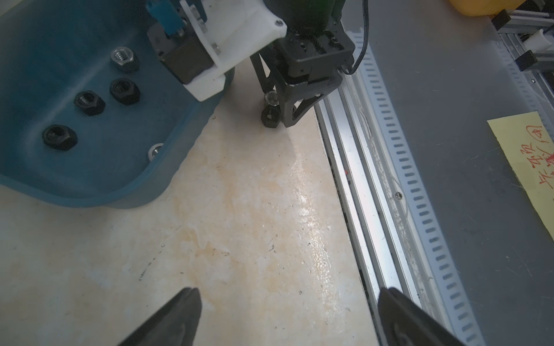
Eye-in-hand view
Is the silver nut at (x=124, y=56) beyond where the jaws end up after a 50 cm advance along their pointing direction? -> no
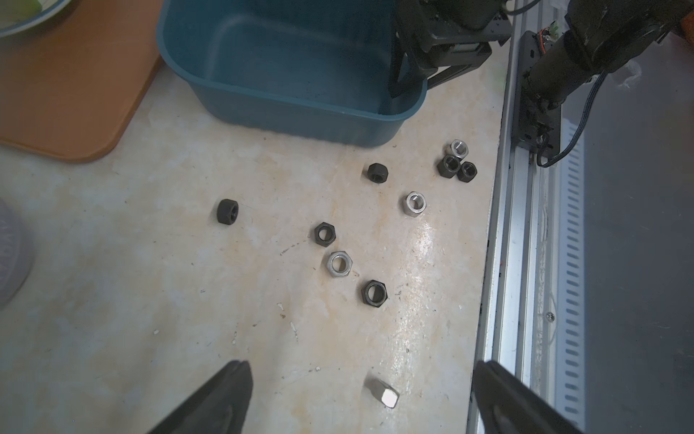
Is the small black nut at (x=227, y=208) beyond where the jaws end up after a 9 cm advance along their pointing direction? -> yes
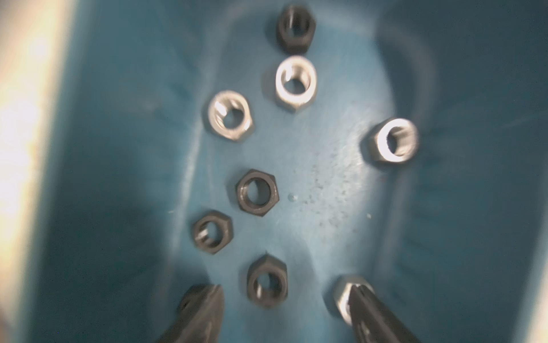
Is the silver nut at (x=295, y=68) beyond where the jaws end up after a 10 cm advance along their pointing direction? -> no
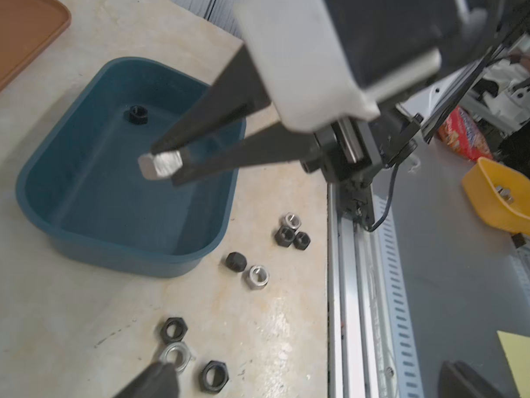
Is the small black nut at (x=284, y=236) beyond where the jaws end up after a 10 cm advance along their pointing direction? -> yes
